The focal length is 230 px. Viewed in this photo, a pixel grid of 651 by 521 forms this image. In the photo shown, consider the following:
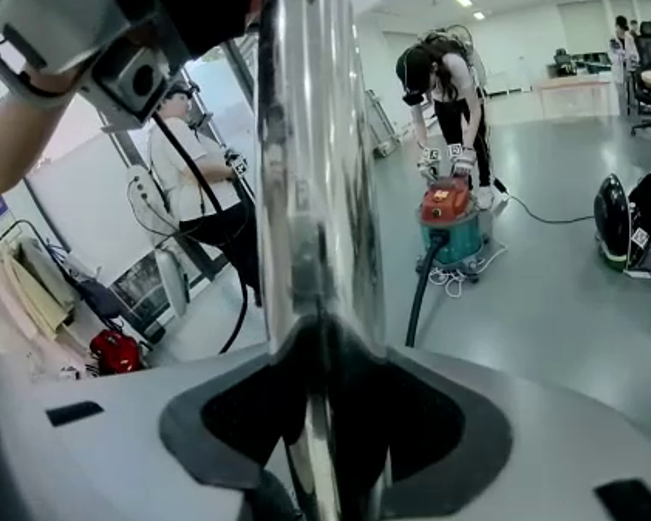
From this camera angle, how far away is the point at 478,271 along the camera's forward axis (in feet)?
3.679

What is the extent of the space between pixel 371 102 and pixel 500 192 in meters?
3.031

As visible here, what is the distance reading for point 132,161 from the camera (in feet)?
6.202

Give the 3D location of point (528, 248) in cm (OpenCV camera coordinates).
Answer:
(113.1, -4.1, 105.7)

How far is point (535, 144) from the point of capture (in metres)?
1.841

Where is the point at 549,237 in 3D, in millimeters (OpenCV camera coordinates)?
(1285, -98, 1020)

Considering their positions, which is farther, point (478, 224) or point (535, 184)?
point (535, 184)

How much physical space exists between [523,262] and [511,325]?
1.342ft

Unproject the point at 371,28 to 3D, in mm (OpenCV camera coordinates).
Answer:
(895, -4579, 3285)

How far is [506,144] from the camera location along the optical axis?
2158 mm

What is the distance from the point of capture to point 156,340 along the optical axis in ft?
6.562

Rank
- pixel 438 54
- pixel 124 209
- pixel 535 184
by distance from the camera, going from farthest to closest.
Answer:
pixel 124 209
pixel 535 184
pixel 438 54

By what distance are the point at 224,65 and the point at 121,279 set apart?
109.71 inches

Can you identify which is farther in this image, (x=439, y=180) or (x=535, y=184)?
(x=535, y=184)

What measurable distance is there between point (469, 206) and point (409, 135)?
4.006 meters

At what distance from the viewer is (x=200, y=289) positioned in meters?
2.482

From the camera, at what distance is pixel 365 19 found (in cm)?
297.3

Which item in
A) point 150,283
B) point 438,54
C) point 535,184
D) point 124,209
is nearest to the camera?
point 438,54

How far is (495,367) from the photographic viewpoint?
76.0cm

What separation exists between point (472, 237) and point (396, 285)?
0.507 m

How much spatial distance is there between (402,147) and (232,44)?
315.9 cm

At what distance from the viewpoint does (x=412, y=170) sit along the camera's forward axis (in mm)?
2676

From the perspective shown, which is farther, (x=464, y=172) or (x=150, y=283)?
(x=150, y=283)
